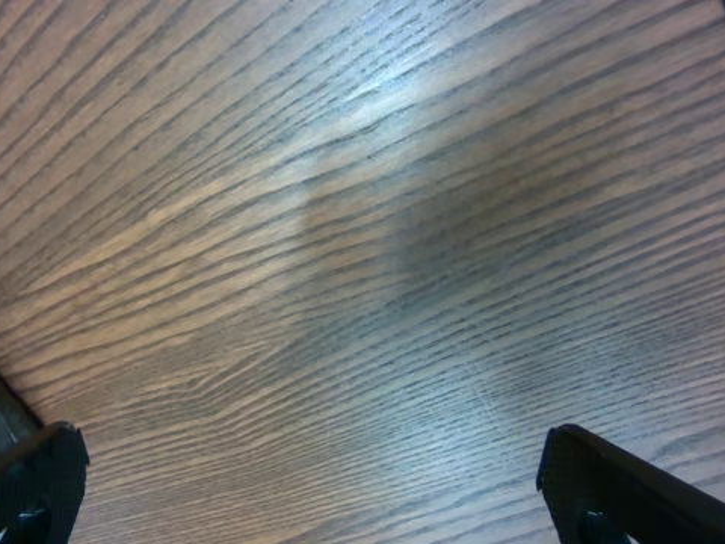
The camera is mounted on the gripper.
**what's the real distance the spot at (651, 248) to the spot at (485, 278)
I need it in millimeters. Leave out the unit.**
54

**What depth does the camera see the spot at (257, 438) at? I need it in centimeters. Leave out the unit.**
22.3

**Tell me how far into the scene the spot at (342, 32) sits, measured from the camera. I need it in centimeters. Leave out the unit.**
16.3

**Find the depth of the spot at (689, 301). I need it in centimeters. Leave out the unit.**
17.6

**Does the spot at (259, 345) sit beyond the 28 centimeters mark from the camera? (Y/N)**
N

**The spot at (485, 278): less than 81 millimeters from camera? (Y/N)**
N

